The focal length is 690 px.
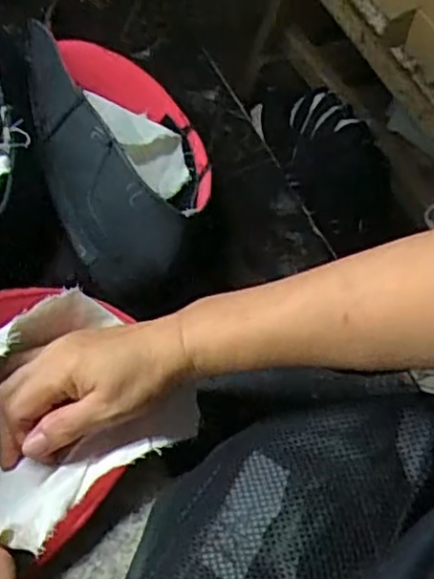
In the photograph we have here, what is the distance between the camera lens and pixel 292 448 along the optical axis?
0.397 metres

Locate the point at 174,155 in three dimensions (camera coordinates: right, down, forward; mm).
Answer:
(-33, -102, 533)

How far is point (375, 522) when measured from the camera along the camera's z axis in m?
0.359

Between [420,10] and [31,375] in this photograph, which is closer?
[31,375]

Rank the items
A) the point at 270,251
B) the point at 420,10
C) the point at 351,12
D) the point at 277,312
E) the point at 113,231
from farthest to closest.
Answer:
the point at 351,12 > the point at 420,10 > the point at 270,251 > the point at 113,231 > the point at 277,312

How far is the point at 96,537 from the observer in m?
0.412

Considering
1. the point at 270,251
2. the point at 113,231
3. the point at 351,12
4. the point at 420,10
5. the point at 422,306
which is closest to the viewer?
the point at 422,306

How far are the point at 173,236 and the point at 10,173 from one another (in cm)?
12.6

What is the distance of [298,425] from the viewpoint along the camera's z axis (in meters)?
0.409

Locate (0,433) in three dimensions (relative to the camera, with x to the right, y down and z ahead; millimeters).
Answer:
(-136, 91, 424)

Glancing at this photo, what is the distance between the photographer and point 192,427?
43.9 centimetres

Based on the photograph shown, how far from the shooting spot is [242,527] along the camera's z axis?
1.206 ft

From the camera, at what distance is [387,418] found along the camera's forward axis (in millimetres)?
410

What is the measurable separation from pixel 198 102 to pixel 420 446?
39.5 cm

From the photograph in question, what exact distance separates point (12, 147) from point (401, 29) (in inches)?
31.01

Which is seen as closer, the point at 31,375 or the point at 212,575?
the point at 212,575

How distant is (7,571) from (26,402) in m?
0.095

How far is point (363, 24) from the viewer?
1.219 meters

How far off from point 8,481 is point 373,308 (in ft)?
0.802

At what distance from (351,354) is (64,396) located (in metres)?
0.167

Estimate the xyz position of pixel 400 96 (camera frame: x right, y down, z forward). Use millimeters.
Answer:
(301, -315, 1163)

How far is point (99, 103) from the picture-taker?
1.739 ft

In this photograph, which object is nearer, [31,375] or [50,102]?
[31,375]
